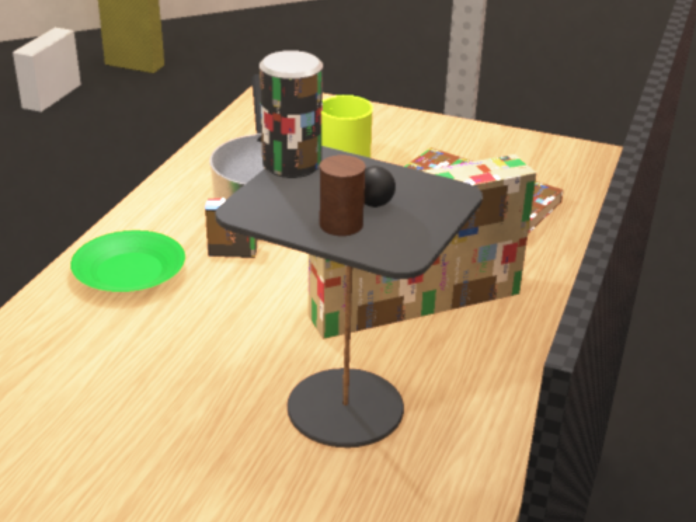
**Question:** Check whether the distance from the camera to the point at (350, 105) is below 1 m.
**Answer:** No

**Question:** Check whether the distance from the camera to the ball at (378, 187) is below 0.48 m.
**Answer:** No

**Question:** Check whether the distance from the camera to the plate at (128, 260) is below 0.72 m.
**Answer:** No

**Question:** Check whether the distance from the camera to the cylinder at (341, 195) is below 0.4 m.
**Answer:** No

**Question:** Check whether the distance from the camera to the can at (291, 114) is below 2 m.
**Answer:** Yes

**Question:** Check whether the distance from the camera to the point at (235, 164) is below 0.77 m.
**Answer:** No

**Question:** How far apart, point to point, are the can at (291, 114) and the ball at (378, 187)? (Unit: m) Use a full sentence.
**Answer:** distance from the can at (291, 114) to the ball at (378, 187) is roughly 0.12 m

